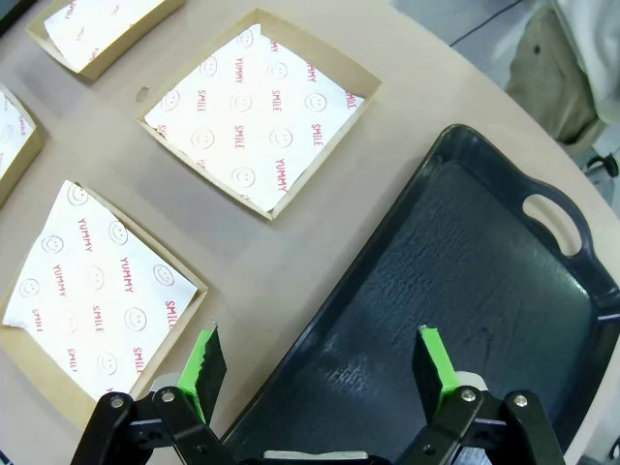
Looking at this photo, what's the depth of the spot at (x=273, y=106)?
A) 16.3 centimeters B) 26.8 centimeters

B)

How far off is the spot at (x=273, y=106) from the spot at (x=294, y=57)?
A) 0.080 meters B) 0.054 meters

B)

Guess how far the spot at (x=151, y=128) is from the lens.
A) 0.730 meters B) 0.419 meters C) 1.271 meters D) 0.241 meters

D)

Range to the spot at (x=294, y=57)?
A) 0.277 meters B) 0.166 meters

A)

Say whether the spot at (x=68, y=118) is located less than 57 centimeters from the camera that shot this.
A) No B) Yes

B)

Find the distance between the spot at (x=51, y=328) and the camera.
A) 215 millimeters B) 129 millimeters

A)

